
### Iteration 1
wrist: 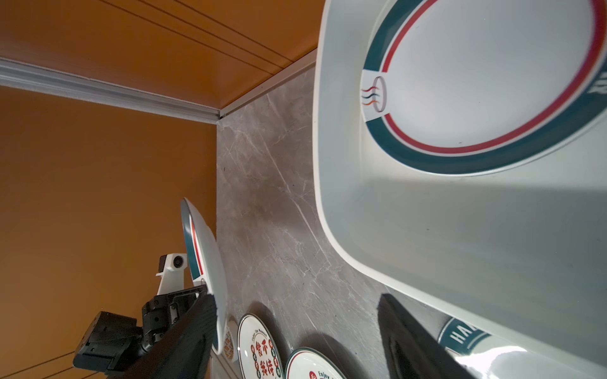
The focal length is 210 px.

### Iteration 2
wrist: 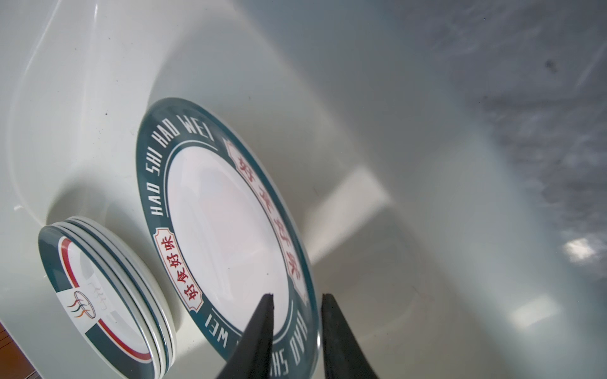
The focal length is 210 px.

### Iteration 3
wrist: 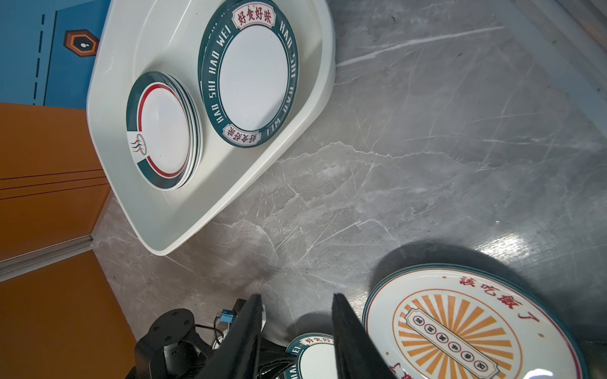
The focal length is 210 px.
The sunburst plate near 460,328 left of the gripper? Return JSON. {"estimate": false}
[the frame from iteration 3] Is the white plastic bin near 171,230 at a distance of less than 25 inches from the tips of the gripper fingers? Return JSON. {"estimate": true}
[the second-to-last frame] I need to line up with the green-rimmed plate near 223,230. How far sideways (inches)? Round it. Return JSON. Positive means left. {"left_in": 2}
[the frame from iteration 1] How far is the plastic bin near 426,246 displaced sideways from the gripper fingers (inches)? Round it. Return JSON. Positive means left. {"left_in": -6}
